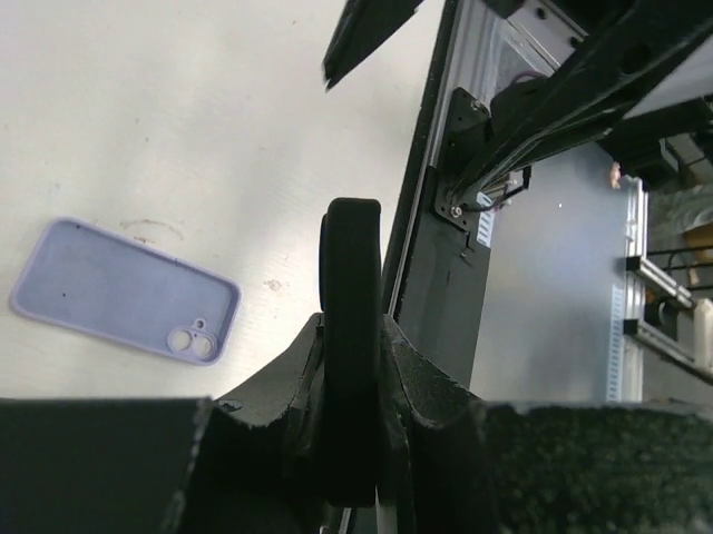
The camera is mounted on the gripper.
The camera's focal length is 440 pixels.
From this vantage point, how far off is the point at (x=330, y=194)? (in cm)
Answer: 46.2 cm.
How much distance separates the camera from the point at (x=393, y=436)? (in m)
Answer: 0.077 m.
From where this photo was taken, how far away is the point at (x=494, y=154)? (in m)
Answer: 0.177 m.
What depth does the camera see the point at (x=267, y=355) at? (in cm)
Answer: 39.6 cm.
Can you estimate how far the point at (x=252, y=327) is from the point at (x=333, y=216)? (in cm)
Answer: 31.5 cm.
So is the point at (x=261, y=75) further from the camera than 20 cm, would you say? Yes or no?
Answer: Yes.
